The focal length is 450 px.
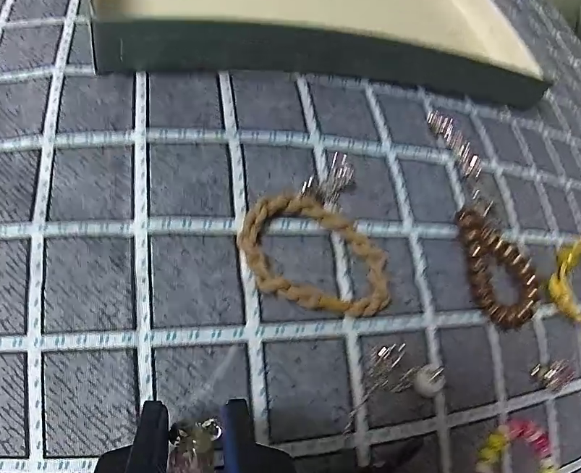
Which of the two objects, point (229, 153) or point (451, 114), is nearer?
point (229, 153)

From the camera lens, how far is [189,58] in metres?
0.19

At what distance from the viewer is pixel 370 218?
196 millimetres

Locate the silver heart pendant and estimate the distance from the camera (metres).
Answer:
[191, 449], 0.133 metres

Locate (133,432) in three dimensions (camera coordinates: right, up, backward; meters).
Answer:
(-0.050, -0.063, -0.129)

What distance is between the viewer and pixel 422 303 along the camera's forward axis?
0.613 feet

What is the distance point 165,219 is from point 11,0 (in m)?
0.17

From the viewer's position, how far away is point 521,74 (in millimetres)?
249

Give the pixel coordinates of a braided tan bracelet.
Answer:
(307, 253)

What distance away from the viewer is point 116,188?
6.44 inches

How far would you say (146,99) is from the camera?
18.5 centimetres

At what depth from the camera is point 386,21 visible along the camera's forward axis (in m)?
0.27

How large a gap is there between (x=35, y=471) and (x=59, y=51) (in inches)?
7.39

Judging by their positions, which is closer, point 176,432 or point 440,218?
point 176,432

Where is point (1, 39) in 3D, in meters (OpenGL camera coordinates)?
(-0.141, 0.109, -0.180)

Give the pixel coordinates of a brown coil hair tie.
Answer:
[499,274]

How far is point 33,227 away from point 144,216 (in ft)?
0.14

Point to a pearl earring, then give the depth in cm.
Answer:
(425, 378), 16.9 cm

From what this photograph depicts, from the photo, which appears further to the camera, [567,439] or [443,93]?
[443,93]

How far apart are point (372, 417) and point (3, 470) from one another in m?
0.14

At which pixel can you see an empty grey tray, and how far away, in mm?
(284, 50), 202 mm

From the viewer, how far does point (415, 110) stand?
0.24 meters
